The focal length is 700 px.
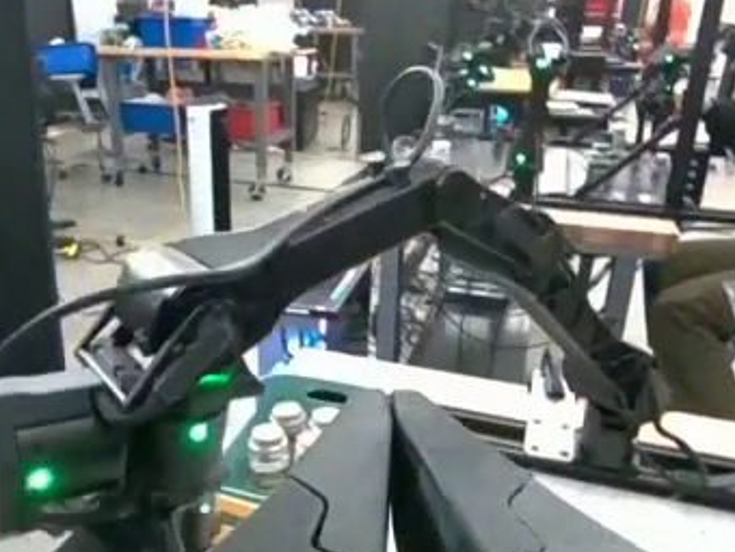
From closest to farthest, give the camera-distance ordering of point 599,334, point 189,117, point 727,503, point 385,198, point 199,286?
point 199,286 → point 385,198 → point 599,334 → point 727,503 → point 189,117

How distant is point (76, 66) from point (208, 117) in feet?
9.68

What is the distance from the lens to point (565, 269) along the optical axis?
538mm

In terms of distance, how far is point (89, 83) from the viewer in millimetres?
5422

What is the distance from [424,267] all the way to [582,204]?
3.648 ft

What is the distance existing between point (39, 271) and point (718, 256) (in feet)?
6.31

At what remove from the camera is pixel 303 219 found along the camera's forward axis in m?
0.41

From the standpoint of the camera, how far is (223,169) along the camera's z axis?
307.0 centimetres

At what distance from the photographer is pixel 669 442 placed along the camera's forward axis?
77.4cm

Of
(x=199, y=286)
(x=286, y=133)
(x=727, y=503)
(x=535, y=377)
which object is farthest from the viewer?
(x=286, y=133)

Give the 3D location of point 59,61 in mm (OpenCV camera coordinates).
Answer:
(-2341, -1622, 5227)

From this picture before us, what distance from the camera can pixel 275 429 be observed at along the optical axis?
68.4cm

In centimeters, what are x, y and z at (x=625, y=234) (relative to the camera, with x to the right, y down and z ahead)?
(60.0, -9.4, 167.2)

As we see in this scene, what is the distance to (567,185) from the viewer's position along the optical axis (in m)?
1.92

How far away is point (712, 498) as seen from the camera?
70.1 cm

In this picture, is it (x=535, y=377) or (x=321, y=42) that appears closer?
(x=535, y=377)

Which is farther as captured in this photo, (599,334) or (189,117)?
(189,117)

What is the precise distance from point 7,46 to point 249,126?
363.9cm

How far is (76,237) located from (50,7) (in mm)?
2124

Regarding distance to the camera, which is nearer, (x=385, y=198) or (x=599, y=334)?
(x=385, y=198)

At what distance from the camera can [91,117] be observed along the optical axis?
5.46 m

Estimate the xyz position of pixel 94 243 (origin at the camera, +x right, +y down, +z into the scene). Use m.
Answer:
(-1.609, -0.189, 4.034)

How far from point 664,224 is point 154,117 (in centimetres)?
444.1
